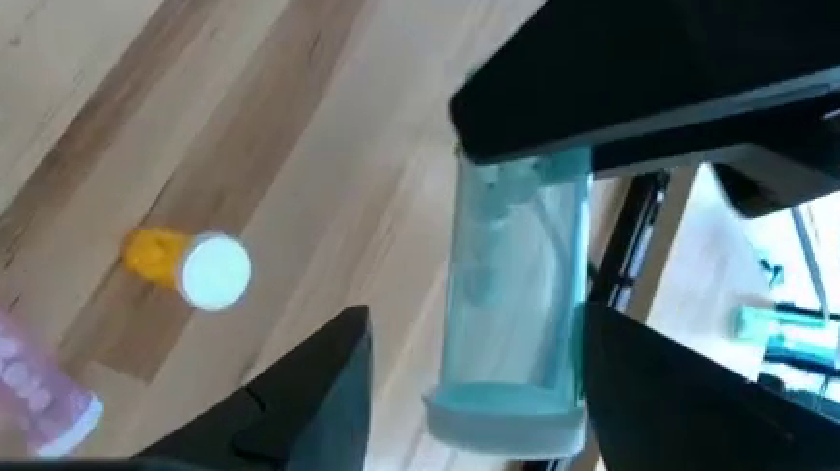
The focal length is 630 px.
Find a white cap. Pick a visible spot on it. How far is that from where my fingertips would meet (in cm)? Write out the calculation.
Where the fingertips would meet: at (486, 328), depth: about 10.9 cm
White cap: at (213, 273), depth: about 22.2 cm
Ahead = object depth - fingertip depth = 22.2 - 10.9 = 11.3 cm
Right of the fingertips: about -8.6 cm
Down from the fingertips: about 0.0 cm
Total distance = sqrt(ahead^2 + right^2 + down^2) = sqrt(11.3^2 + (-8.6)^2 + 0.0^2) = 14.2 cm
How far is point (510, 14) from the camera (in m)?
0.429
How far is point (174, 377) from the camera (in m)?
0.279
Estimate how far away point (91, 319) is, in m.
0.251
